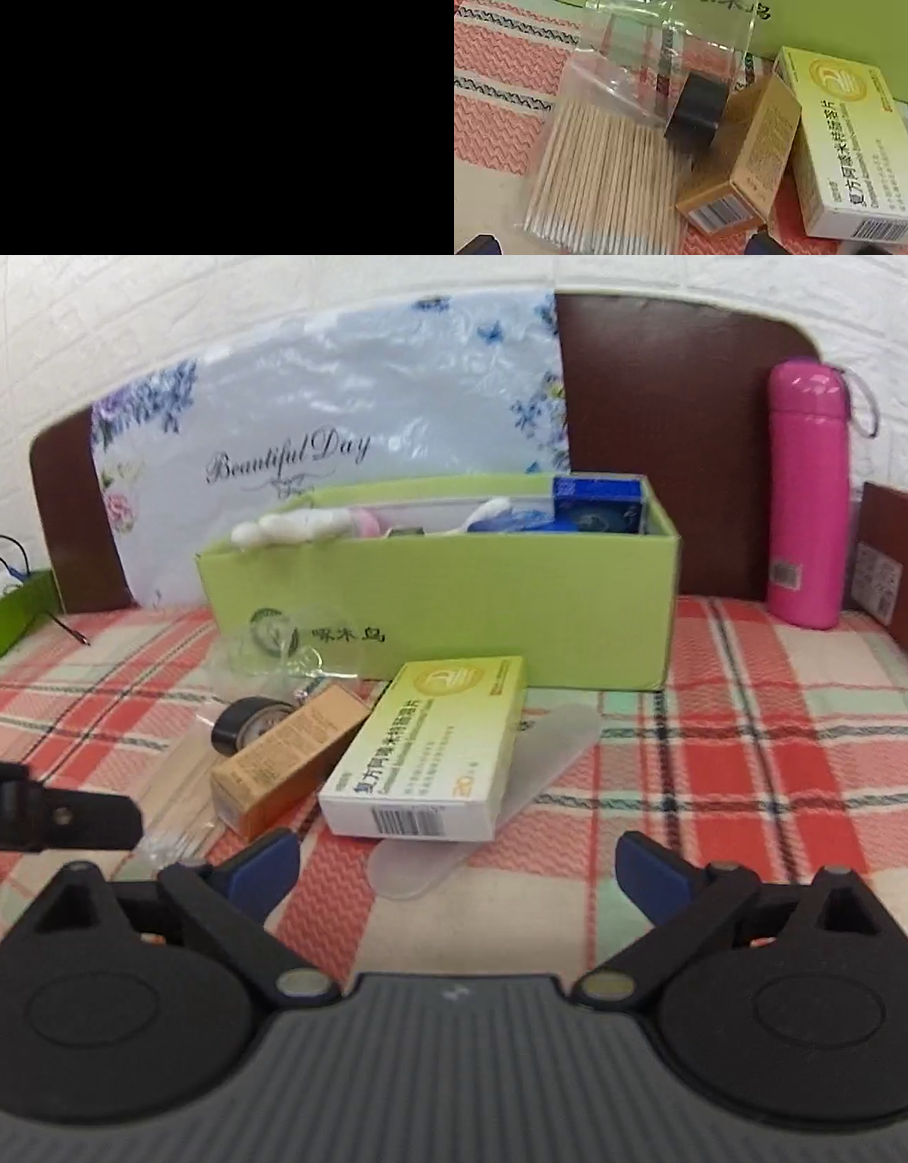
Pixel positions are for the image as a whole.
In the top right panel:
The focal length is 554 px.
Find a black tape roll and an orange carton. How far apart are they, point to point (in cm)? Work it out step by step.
Black tape roll: pixel (697, 107), depth: about 22.5 cm
Orange carton: pixel (742, 161), depth: about 21.1 cm
Difference in the image plane: about 2.6 cm
Depth difference = 22.5 - 21.1 = 1.4 cm
Total distance = sqrt(difference in the image plane^2 + depth difference^2) = sqrt(2.6^2 + 1.4^2) = 3.0 cm
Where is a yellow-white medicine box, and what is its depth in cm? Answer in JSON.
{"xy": [858, 145], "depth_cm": 25.1}
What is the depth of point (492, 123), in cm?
23.8
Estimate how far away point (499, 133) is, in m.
0.235
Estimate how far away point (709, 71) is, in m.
0.298
